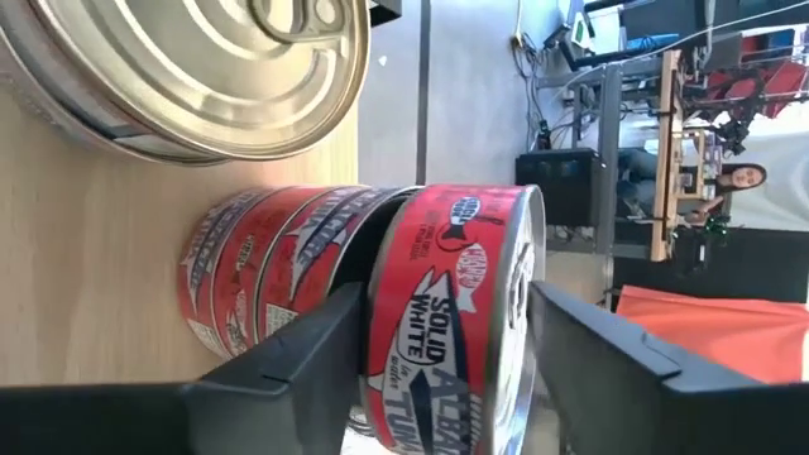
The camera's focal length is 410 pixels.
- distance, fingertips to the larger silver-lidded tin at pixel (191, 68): 0.08 metres
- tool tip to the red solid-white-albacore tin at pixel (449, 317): 0.02 metres
